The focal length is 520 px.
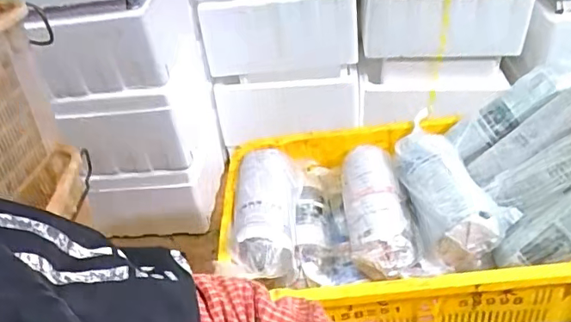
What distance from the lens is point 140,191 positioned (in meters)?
1.93

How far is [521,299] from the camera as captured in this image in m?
0.81

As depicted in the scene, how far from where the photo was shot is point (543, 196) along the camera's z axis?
83.5 cm

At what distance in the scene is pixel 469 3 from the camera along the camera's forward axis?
5.158ft

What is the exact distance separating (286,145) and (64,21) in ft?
3.12

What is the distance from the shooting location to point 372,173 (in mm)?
994

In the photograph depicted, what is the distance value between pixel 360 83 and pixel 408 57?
0.626 ft

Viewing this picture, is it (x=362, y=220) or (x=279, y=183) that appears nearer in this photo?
(x=362, y=220)

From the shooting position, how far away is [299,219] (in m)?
1.01

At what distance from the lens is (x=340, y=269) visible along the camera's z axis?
0.94 meters

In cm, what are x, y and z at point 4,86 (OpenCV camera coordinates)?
(-58.8, -15.6, 108.0)

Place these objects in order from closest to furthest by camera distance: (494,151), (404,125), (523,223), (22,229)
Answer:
(22,229)
(523,223)
(494,151)
(404,125)

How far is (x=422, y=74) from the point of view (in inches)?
73.33

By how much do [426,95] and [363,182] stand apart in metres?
1.05

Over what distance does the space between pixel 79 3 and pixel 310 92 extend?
33.31 inches

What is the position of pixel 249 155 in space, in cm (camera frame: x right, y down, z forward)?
(-7.7, -1.2, 110.7)

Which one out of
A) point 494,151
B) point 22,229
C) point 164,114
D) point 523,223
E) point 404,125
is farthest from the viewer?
point 164,114

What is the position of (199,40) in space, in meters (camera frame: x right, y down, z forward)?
(-0.320, -0.447, 1.907)

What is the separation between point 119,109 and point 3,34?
60.2 cm

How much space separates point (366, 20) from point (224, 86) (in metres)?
0.68

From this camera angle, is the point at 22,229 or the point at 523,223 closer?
the point at 22,229

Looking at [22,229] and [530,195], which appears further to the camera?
[530,195]

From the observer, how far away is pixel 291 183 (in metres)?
1.01
